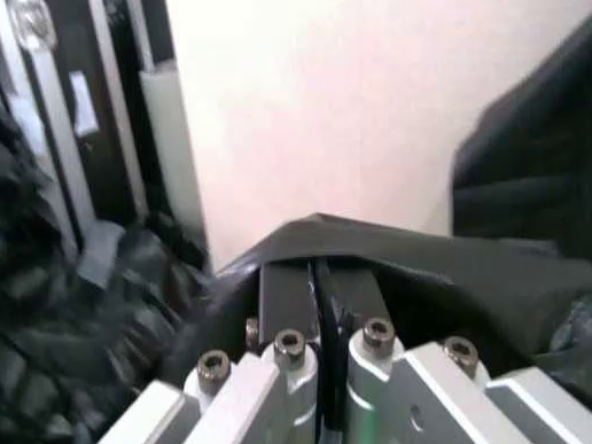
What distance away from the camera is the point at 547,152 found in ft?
0.890

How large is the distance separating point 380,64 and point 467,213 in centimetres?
15.0

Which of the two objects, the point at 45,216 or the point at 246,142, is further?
the point at 45,216

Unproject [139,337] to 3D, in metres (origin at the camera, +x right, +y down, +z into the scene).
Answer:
(-0.303, 0.167, 0.692)

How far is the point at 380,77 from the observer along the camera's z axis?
1.258 feet

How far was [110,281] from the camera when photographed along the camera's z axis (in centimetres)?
75.6

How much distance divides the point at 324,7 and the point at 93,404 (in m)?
0.592

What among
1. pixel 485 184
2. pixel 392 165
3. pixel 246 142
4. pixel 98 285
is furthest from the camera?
pixel 98 285

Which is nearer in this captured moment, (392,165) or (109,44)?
(392,165)

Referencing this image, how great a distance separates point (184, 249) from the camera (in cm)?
84.3

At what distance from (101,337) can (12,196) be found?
1.005 ft

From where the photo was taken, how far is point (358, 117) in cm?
41.2

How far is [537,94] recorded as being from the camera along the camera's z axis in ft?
0.862

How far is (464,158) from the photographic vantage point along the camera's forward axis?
0.288 metres

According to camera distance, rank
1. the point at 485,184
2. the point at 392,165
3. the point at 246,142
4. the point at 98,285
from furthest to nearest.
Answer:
the point at 98,285 → the point at 246,142 → the point at 392,165 → the point at 485,184

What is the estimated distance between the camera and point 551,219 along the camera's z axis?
287 mm

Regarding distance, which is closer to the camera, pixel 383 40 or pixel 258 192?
pixel 383 40

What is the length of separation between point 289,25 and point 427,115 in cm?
17.9

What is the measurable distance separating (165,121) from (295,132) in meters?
0.573

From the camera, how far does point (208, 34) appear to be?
532 millimetres

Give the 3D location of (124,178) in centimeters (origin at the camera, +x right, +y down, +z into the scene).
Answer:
(-46.6, -8.9, 98.1)

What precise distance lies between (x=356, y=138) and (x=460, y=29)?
0.424 feet

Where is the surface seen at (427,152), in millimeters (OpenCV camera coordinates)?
(126, -50, 372)
